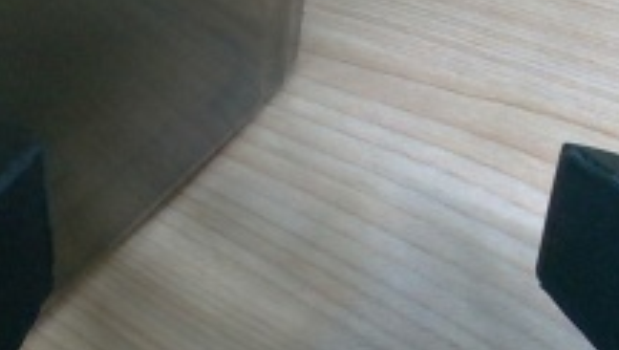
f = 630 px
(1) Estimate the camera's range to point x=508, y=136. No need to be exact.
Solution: Its depth is about 6in.
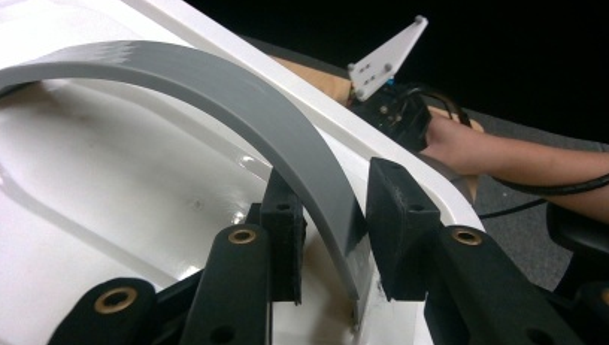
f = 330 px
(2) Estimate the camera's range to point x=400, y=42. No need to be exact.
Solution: Its depth is about 12in.
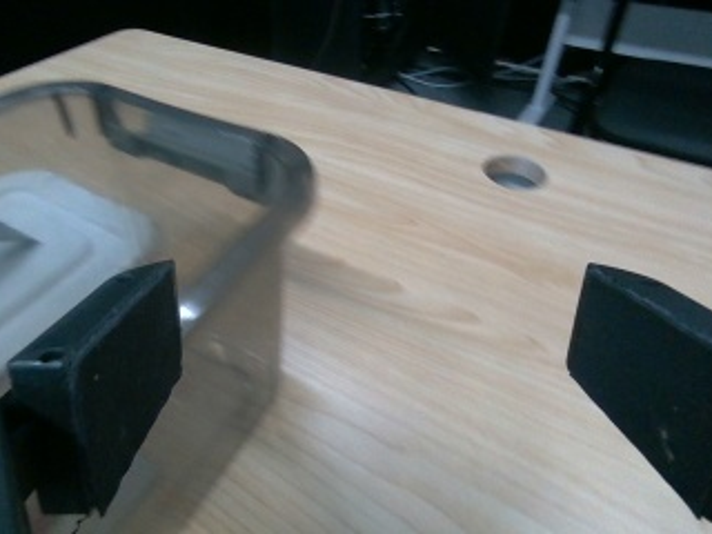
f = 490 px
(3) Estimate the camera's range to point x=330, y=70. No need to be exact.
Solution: Its depth is about 66in.
